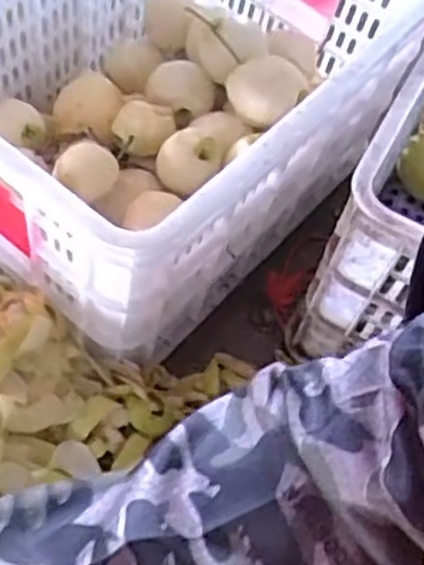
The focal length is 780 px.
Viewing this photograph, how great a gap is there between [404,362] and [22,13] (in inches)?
24.87

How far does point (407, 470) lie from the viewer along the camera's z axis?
1.139 ft

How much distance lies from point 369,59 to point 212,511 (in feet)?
1.832

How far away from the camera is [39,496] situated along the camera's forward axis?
0.413 meters

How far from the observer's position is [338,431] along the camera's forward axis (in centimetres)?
35.8

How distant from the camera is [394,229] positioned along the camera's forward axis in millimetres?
656

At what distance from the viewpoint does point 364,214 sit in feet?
2.190

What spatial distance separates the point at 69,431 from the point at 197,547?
15.84 inches

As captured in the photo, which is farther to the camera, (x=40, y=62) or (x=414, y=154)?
(x=414, y=154)

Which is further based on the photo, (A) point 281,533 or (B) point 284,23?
(B) point 284,23

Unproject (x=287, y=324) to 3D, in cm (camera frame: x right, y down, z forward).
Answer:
(8.7, 5.0, 92.7)

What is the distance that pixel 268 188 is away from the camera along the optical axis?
2.556 ft

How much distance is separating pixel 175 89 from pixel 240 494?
62.3cm

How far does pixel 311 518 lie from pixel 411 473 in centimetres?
4.8

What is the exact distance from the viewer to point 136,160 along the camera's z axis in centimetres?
88.0

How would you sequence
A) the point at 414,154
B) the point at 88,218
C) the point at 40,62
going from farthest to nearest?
the point at 414,154
the point at 40,62
the point at 88,218

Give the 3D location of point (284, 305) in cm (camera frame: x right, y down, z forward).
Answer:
(8.2, 2.7, 91.8)

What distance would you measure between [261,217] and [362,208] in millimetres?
172

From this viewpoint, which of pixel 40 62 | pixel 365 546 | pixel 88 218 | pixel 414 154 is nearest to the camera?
pixel 365 546

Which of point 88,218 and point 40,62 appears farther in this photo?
point 40,62

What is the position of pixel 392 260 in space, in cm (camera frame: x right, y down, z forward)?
(15.3, -1.8, 69.2)

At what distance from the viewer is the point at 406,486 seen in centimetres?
34.7

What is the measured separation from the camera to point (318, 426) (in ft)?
1.207
